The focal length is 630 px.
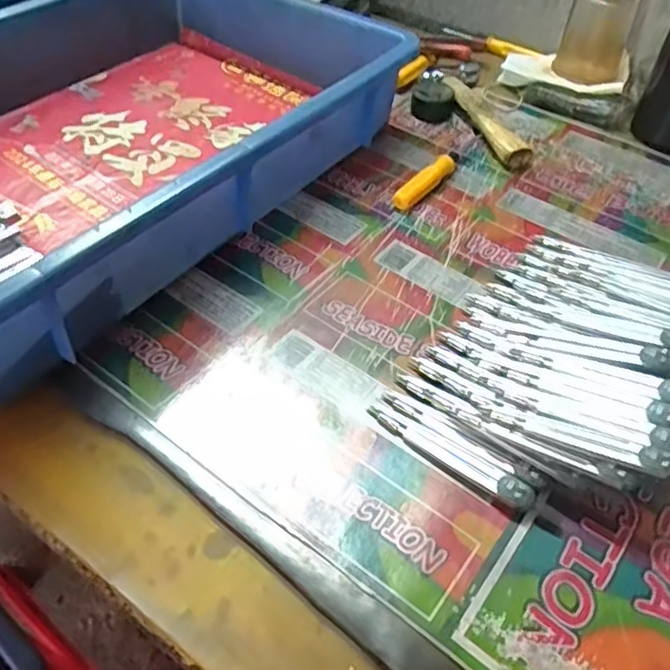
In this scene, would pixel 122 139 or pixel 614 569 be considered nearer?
pixel 614 569

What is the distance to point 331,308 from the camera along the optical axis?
40.8cm

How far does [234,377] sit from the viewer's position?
1.196 feet

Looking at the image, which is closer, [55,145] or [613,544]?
[613,544]

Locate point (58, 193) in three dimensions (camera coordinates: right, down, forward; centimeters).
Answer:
(-20.6, -10.6, 47.1)

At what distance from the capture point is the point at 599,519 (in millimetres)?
317

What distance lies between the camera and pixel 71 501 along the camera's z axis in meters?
0.32

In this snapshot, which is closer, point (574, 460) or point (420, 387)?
point (574, 460)

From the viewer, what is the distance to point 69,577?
91.9 cm

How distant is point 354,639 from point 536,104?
50.9 cm

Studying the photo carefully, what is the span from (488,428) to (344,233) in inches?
7.50

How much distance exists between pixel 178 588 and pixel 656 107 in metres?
0.53

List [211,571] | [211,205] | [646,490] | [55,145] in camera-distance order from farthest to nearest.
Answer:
[55,145], [211,205], [646,490], [211,571]

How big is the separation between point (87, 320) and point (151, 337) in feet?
0.13

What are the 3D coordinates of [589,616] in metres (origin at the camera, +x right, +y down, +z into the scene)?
(0.115, 0.127, 0.285)

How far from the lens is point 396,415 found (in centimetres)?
35.1

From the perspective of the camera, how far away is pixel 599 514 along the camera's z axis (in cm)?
31.9

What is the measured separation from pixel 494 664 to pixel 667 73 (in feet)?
1.59

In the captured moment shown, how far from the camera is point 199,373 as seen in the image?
36.8 cm

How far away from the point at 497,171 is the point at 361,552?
34.8 centimetres

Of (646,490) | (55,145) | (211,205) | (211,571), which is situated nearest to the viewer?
(211,571)

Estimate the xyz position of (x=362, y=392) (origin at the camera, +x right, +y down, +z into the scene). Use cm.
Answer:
(1.6, 3.3, 36.4)

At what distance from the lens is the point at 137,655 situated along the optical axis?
85.8 cm
